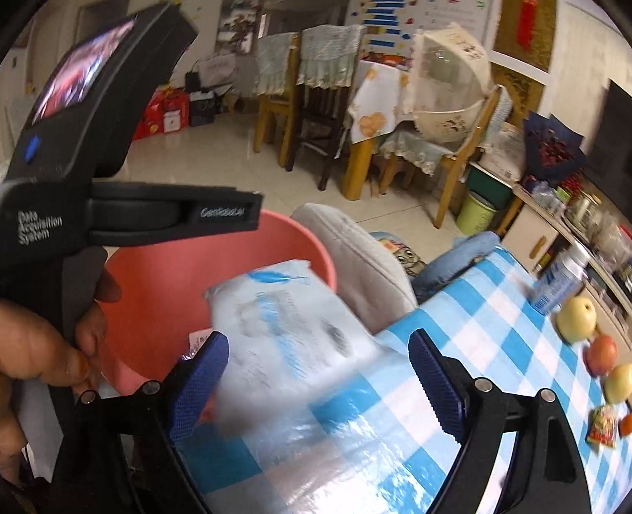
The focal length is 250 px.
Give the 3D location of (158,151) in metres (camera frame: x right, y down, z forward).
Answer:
(-1.337, -0.906, 1.724)

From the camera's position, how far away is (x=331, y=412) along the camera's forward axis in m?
0.172

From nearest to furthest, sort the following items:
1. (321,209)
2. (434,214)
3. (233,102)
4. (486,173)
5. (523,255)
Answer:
(321,209), (523,255), (486,173), (434,214), (233,102)

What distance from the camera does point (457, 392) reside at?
2.51 inches

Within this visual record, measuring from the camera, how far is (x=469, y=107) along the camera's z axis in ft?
2.849

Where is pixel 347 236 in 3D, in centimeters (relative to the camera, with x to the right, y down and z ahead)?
(4.2, -2.7, 33.5)

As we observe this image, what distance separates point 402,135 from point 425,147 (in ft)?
0.513

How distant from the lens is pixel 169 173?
1423 mm

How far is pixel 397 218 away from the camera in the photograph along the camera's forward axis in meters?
1.361

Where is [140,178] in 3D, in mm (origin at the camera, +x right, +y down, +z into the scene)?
(-1164, -528, 1335)

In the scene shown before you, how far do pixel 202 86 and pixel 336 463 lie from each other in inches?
128.47

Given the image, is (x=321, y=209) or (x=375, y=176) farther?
(x=375, y=176)

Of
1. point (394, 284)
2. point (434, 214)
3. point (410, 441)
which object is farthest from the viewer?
point (434, 214)

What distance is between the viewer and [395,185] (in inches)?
67.00

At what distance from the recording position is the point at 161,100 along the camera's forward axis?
6.382 feet

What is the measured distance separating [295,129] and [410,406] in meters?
1.568

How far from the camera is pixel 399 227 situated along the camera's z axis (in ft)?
4.270

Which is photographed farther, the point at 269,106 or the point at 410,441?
the point at 269,106

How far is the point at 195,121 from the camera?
235.0 centimetres

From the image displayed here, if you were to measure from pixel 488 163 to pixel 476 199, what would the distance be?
0.239 meters

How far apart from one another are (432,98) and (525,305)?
1176 mm

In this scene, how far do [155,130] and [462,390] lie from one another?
302.2 centimetres

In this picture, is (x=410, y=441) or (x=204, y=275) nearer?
(x=410, y=441)
